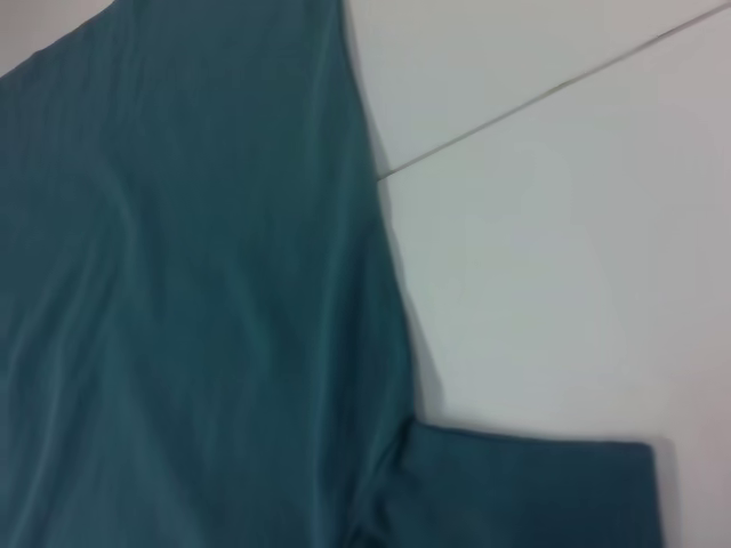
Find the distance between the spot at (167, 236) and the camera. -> 36.8 cm
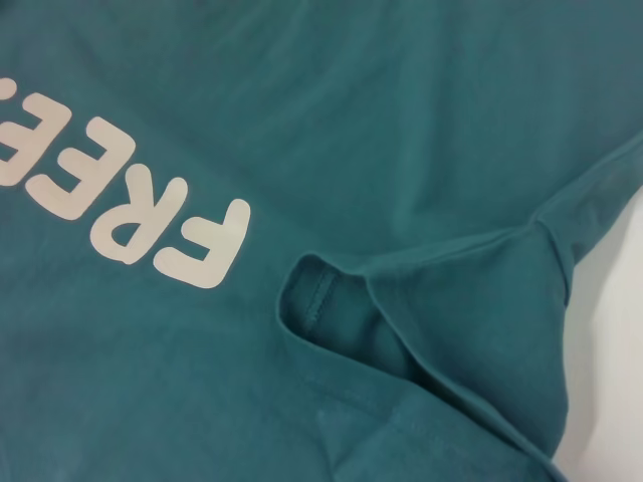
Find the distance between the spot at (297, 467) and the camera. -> 24.3 cm
